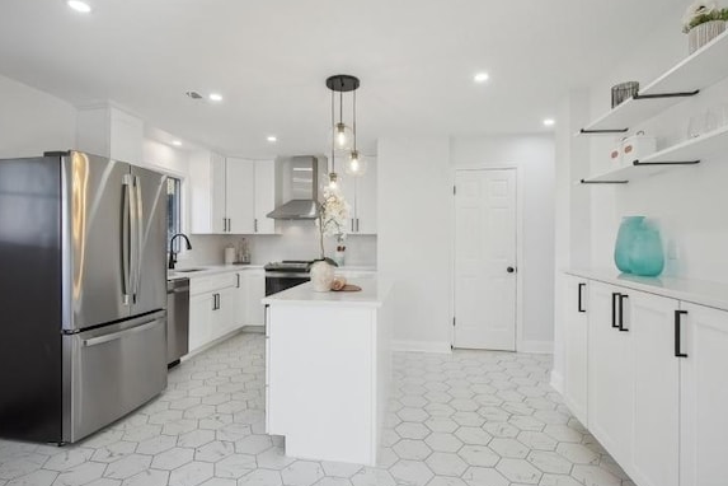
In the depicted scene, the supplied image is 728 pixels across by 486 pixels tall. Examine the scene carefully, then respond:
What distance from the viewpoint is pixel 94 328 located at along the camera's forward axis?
7.78ft

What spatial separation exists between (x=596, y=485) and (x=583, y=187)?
6.62 feet

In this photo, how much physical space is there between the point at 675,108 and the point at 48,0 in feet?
10.7

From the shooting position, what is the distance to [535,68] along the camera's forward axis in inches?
101

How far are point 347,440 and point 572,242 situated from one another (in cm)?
222

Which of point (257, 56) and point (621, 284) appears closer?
point (621, 284)

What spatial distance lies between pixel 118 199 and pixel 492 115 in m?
3.21

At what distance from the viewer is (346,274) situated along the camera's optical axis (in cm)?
467

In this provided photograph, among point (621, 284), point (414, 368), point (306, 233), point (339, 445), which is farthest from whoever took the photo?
point (306, 233)

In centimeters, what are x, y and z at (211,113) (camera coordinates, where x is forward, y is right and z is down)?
(346, -143, -121)

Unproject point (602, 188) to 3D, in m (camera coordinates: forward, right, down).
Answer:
(2.73, 1.77, -0.40)

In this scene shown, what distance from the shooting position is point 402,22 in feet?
6.57

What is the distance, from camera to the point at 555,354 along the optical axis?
320 cm

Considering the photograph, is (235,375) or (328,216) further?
(235,375)

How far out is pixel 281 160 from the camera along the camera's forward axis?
5.27 metres

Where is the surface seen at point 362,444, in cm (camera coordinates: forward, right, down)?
(208, -1, 114)

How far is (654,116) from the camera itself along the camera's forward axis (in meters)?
2.15

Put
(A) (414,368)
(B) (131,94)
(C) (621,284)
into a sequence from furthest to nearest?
1. (A) (414,368)
2. (B) (131,94)
3. (C) (621,284)

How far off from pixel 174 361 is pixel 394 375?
223 cm

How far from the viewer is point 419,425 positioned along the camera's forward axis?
8.28ft

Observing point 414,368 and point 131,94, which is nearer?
point 131,94

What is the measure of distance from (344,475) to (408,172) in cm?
315

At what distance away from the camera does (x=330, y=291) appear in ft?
7.96
